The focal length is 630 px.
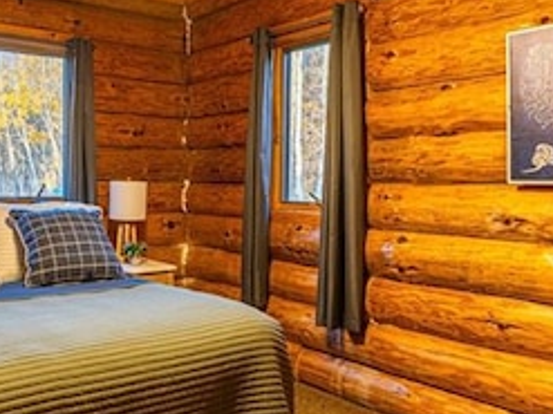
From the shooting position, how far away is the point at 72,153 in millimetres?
3921

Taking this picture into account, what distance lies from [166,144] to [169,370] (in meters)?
2.79

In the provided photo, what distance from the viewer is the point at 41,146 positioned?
4.01 metres

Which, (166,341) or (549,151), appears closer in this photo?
(166,341)

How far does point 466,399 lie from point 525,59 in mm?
1483

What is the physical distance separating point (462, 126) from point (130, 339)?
5.88ft

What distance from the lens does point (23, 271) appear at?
9.86ft

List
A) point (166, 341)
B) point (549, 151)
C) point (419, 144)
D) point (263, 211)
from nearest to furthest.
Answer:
point (166, 341), point (549, 151), point (419, 144), point (263, 211)

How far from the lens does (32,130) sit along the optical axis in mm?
3975

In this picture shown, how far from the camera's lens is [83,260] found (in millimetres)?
3001

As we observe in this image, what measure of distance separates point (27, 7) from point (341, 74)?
2043 mm

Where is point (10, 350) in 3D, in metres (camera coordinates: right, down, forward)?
(-0.80, 0.43, 1.81)

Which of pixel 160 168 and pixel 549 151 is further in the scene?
pixel 160 168

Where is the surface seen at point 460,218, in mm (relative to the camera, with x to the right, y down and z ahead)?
(806, 50, 2980)

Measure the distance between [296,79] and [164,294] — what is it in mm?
1869

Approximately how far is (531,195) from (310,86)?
5.37ft

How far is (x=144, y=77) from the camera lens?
14.5 feet

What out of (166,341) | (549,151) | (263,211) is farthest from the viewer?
(263,211)

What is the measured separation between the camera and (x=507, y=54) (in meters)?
2.77

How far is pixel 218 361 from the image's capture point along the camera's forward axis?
84.1 inches

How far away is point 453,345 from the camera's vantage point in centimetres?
301

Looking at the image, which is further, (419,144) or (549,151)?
(419,144)

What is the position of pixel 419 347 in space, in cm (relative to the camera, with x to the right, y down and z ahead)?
(66, 67, 311)
